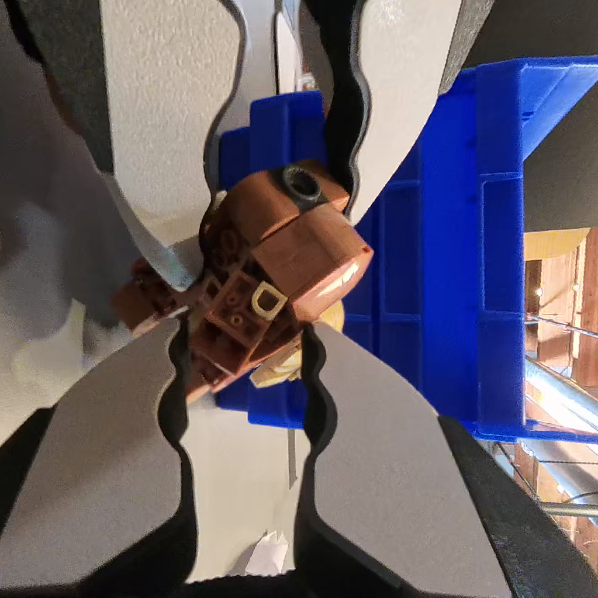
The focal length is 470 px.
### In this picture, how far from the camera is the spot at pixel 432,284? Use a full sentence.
The estimated depth of the spot at pixel 432,284 from the camera is 28.0 cm.

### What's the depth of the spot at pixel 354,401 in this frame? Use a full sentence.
The z-distance from the camera to the spot at pixel 354,401 is 9.7 cm.

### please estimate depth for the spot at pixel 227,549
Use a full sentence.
The distance between the lens and the spot at pixel 227,549 is 31.2 cm.

